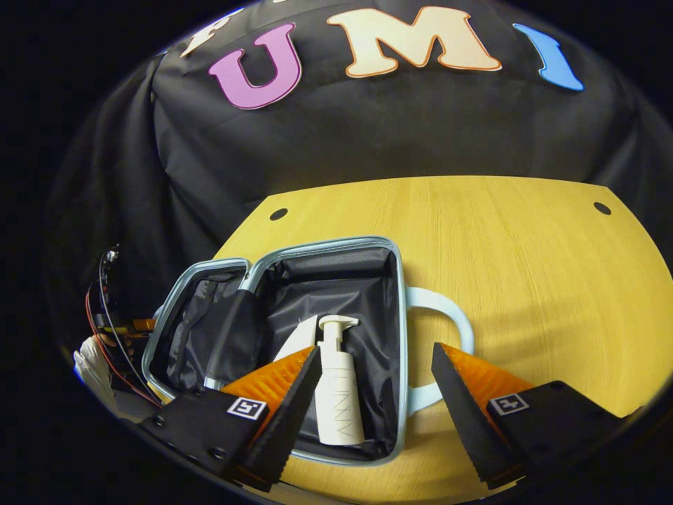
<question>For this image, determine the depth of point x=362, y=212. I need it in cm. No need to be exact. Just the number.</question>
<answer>54</answer>
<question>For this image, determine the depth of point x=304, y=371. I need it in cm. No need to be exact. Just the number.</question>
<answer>11</answer>
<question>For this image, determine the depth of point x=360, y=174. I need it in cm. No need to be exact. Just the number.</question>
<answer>66</answer>
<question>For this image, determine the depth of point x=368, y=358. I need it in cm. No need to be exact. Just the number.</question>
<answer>25</answer>
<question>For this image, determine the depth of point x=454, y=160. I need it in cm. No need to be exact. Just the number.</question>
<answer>52</answer>
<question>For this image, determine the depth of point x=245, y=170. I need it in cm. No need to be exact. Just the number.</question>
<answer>76</answer>
